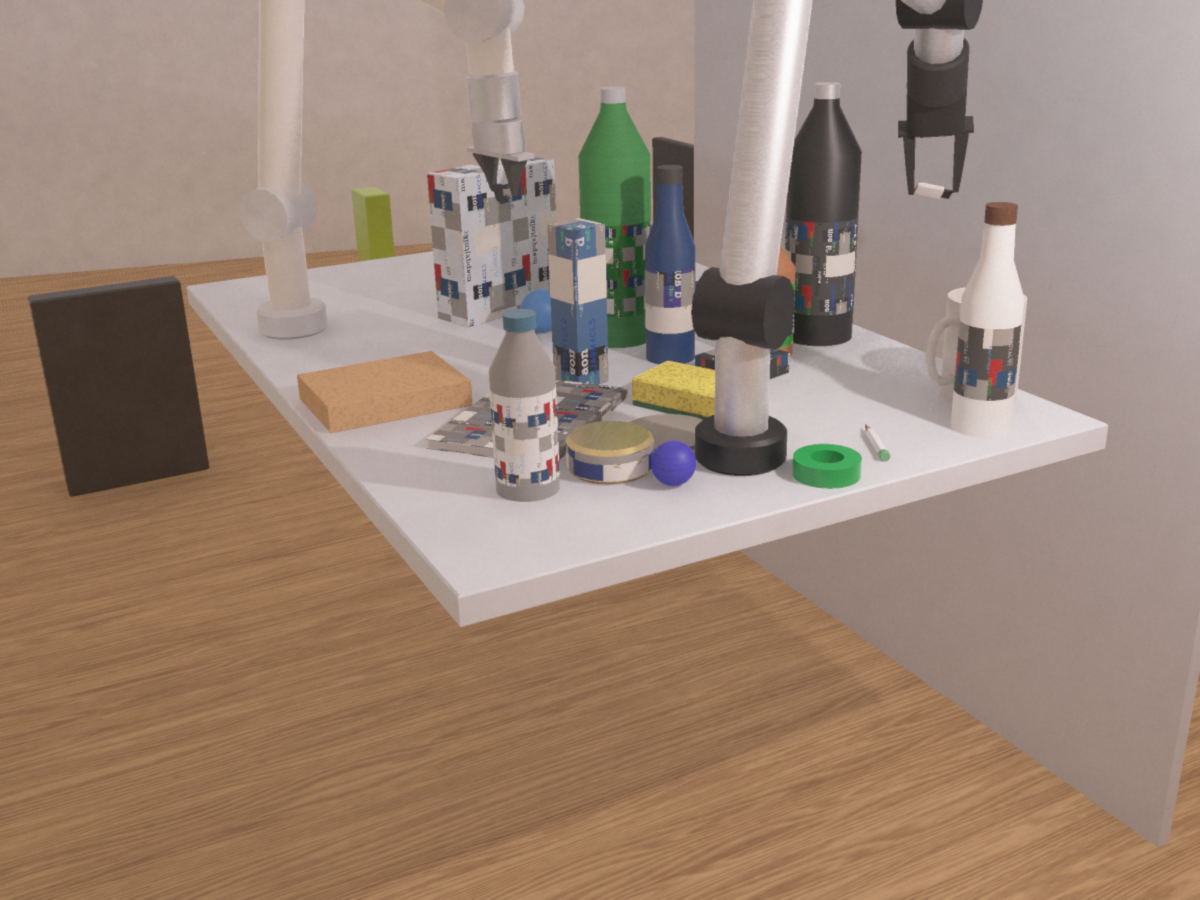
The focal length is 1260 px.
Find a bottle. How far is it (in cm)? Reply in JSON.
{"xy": [524, 413], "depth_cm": 113.5}
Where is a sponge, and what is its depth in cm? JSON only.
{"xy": [676, 390], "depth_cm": 135.1}
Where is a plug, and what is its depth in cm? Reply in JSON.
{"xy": [932, 191], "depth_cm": 160.1}
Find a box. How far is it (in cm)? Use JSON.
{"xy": [489, 240], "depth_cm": 167.2}
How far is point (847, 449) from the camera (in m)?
1.216
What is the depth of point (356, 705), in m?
1.961
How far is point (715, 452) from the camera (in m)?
1.207
